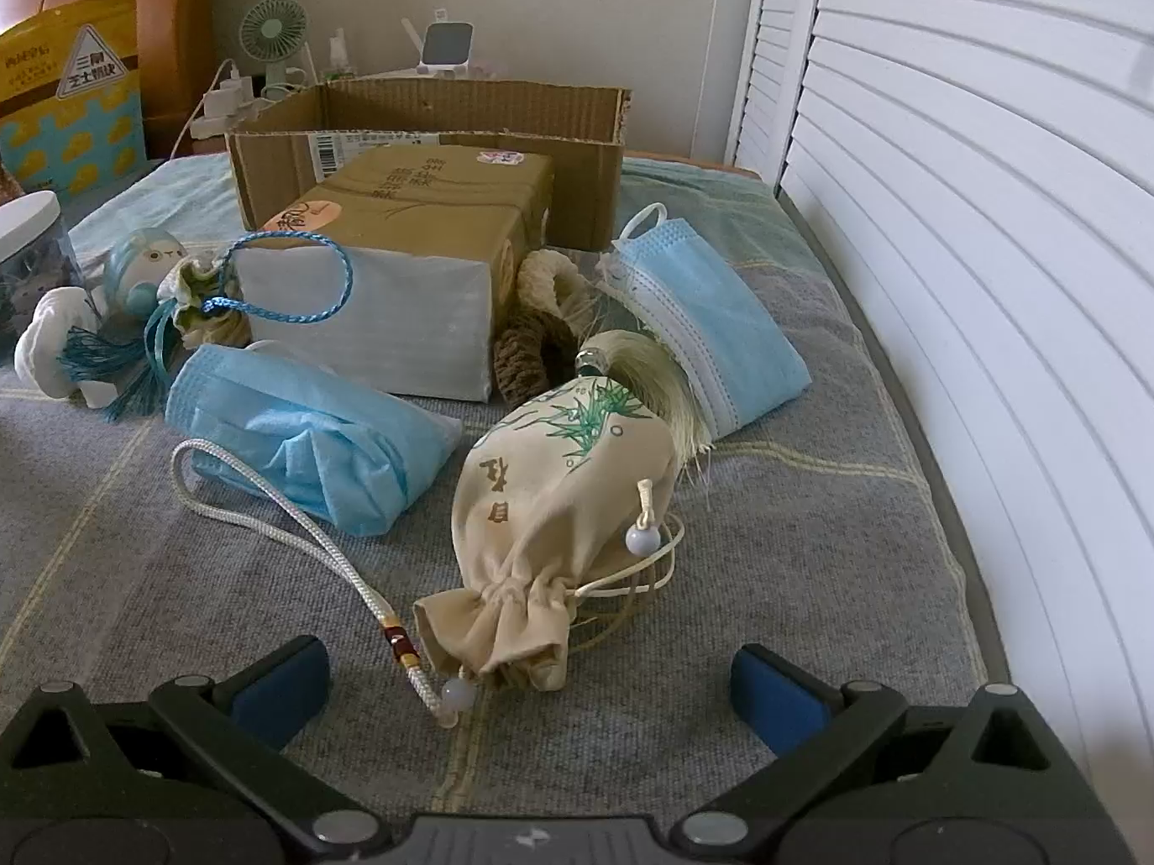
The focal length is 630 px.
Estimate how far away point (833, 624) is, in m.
0.163
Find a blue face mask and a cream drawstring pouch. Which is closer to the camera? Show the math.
Blue face mask: pixel (354, 453), depth: about 16.7 cm
Cream drawstring pouch: pixel (546, 506), depth: about 13.8 cm
Depths: 13.8 < 16.7
Closer to the camera: cream drawstring pouch
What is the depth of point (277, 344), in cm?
21.7
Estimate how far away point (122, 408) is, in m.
0.223
